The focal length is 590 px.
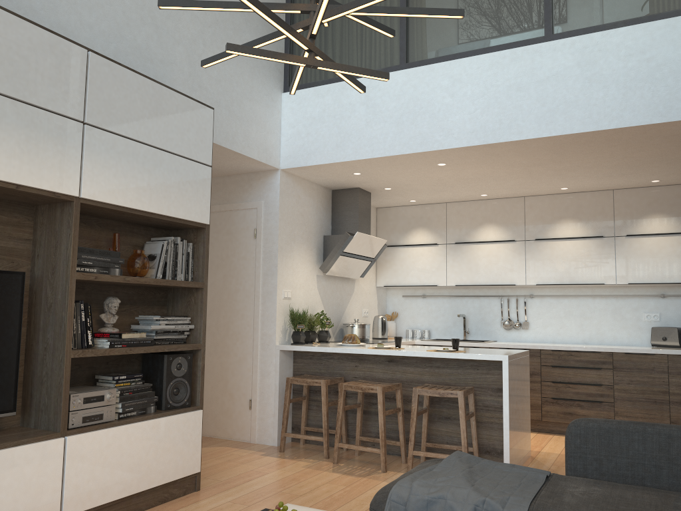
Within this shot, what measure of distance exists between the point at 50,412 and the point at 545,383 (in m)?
4.48

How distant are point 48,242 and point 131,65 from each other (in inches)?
53.8

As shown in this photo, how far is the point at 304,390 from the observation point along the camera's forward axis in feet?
16.7

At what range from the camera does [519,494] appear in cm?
233

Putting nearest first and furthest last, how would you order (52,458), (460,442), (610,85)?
(52,458) < (610,85) < (460,442)

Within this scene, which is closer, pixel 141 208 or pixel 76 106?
pixel 76 106

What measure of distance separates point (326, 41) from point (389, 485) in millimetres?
3950

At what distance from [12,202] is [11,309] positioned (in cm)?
56

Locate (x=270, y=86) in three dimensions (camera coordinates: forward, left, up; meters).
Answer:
(5.16, 0.61, 1.48)

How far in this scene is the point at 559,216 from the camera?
240 inches

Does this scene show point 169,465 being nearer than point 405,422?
Yes

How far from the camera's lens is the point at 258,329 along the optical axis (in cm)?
519

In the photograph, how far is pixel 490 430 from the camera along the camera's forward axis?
14.4 feet

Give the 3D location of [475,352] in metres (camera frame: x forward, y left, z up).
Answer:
(4.48, -1.03, -0.74)

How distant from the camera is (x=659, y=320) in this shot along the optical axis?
5.86 meters

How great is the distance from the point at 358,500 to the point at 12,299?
224 cm

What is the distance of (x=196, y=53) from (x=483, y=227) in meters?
3.58

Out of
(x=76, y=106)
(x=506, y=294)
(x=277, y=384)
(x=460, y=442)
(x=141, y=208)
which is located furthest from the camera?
(x=506, y=294)

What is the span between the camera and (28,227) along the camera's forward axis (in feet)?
10.2

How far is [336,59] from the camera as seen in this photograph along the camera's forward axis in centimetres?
514

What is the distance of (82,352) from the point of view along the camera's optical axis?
300 cm

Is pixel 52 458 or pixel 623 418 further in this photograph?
pixel 623 418

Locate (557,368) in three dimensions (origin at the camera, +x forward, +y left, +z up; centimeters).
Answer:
(571, -210, -110)
